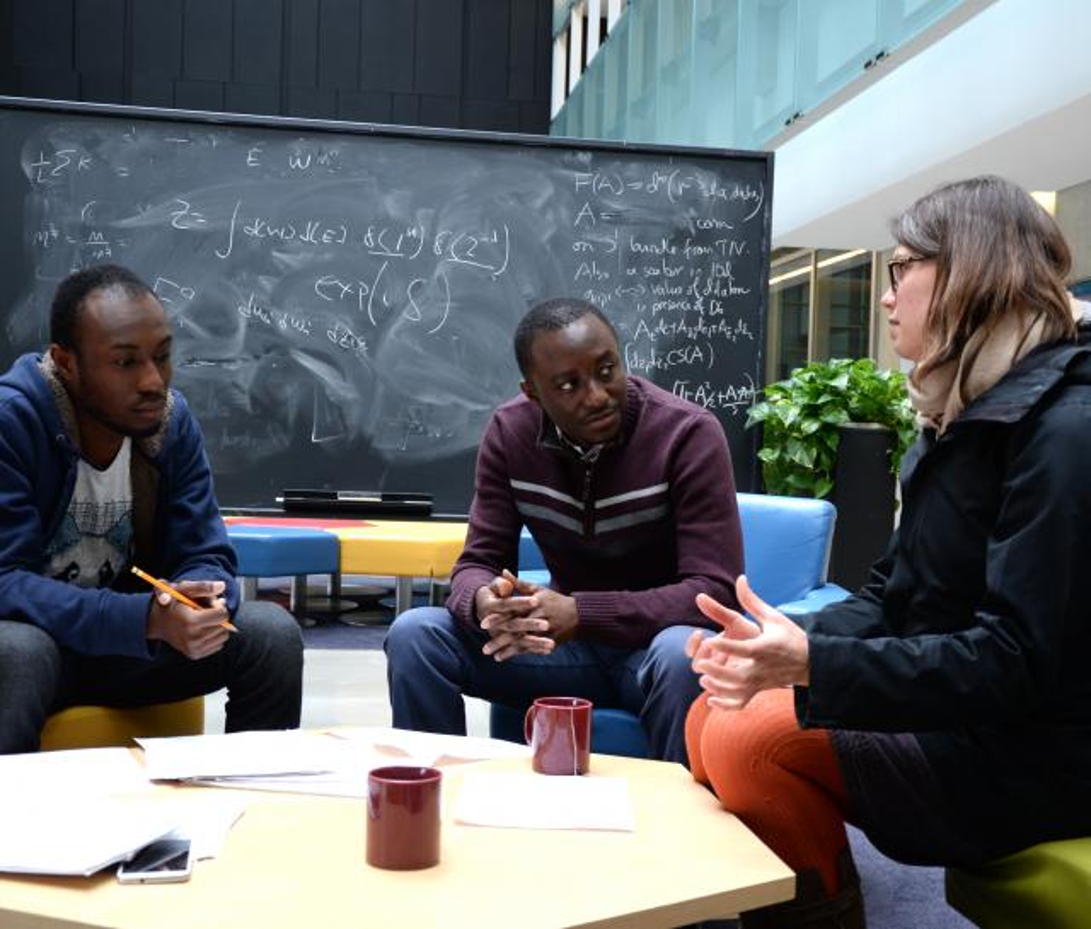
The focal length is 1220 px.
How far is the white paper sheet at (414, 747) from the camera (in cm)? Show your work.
Edge pixels: (327, 735), (521, 746)
Real span across the line of sight ≈ 27.0 cm
Span in the image = √((521 - 327)² + (746 - 735)²) = 194 px
Distance = focal length · real span / span in the image = 1220 · 27.0 / 194 = 169.8 cm
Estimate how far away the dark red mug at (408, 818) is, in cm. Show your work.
Edge pixels: (403, 765), (403, 871)
Real span across the line of sight ≈ 10.3 cm
Span in the image = 871 - 765 = 106 px
Distance = focal length · real span / span in the image = 1220 · 10.3 / 106 = 118.5 cm
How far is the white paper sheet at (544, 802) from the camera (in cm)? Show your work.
Edge pixels: (457, 798), (632, 806)
Real span across the line of sight ≈ 20.4 cm
Span in the image = √((632 - 457)² + (806 - 798)²) = 175 px
Distance = focal length · real span / span in the image = 1220 · 20.4 / 175 = 142.2 cm
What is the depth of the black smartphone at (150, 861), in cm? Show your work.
Edge pixels: (117, 868), (192, 863)
Real span across the line of sight ≈ 7.2 cm
Span in the image = √((192 - 117)² + (868 - 863)²) = 75 px
Distance = focal length · real span / span in the image = 1220 · 7.2 / 75 = 117.1 cm
